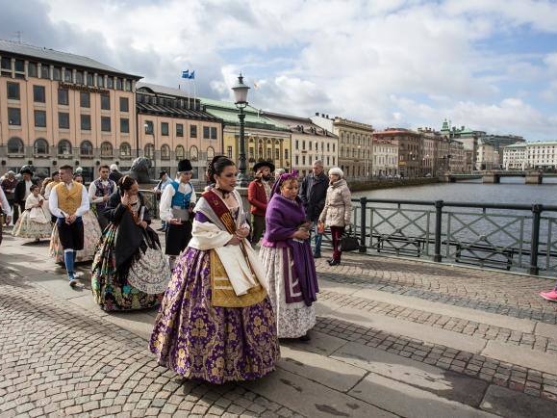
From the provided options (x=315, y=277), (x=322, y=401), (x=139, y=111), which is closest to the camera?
(x=322, y=401)

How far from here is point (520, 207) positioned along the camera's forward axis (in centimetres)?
771

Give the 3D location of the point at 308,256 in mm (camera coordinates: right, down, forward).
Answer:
(294, 485, 4330)

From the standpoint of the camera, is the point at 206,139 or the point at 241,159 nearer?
the point at 241,159

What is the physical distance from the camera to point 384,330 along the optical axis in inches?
184

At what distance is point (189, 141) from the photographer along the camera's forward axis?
60.9 meters

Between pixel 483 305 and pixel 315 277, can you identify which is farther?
pixel 483 305

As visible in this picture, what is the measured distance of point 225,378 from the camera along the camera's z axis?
10.6 feet

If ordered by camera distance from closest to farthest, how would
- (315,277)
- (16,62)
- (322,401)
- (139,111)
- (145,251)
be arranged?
(322,401)
(315,277)
(145,251)
(16,62)
(139,111)

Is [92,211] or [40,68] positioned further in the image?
[40,68]

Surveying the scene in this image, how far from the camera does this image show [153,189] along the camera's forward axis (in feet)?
43.3

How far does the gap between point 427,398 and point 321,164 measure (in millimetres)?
5290

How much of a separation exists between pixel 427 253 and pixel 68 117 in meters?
49.9

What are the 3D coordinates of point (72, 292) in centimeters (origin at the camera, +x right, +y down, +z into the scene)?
(-298, 121, 582)

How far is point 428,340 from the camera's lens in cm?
444

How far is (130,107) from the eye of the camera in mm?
54583

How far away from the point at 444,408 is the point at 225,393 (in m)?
1.64

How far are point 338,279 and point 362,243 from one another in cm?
251

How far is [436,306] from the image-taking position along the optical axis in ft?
18.1

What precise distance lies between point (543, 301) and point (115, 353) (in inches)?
209

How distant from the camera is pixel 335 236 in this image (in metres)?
7.73

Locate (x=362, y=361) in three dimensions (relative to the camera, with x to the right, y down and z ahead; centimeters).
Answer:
(75, 139, 392)

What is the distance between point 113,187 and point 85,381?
19.4ft
